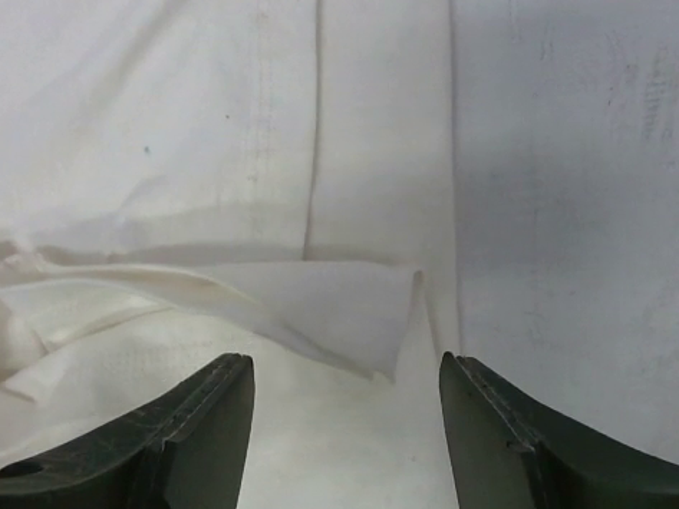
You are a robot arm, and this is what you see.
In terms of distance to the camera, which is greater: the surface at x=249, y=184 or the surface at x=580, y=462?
the surface at x=249, y=184
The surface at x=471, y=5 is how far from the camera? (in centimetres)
17.8 centimetres
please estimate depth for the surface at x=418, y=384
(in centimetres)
21.0 centimetres
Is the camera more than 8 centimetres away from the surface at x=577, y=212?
yes
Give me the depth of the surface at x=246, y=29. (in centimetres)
18.5 centimetres
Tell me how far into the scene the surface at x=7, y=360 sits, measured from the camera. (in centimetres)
20.7 centimetres
